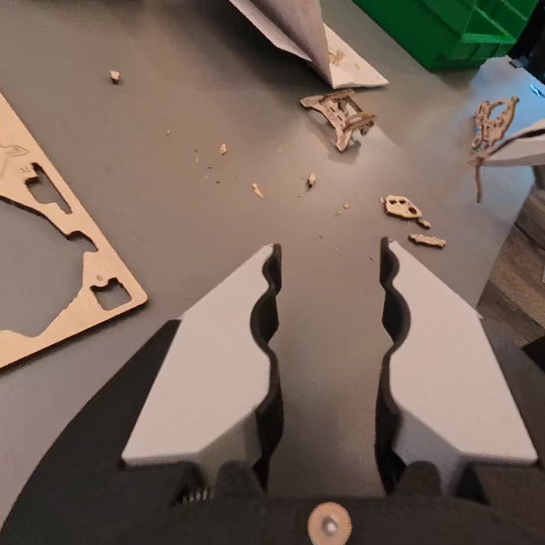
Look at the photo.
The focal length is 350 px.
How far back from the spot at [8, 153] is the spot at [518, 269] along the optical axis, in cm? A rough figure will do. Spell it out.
One hundred twenty-four centimetres
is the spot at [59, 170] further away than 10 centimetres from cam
Yes
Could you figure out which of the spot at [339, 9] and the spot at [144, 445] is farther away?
The spot at [339, 9]
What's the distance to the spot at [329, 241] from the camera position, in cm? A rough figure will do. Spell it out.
Twenty-two centimetres
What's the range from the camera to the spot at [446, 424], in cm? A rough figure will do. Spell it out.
Six centimetres
